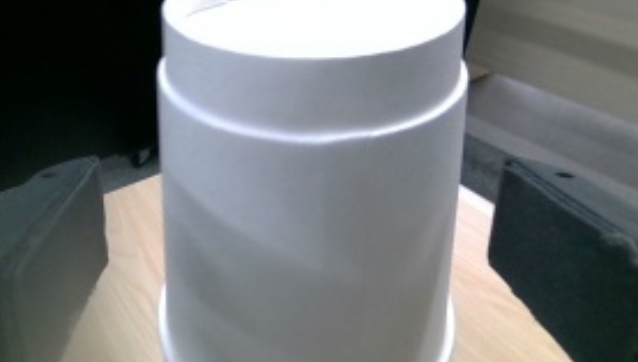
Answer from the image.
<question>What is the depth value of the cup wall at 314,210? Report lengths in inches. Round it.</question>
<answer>about 4 inches</answer>
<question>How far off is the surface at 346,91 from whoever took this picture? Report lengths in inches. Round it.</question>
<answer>about 3 inches</answer>
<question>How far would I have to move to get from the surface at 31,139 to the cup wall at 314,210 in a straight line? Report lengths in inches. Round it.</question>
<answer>about 50 inches</answer>
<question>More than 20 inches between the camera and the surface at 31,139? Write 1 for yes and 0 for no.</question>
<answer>1</answer>
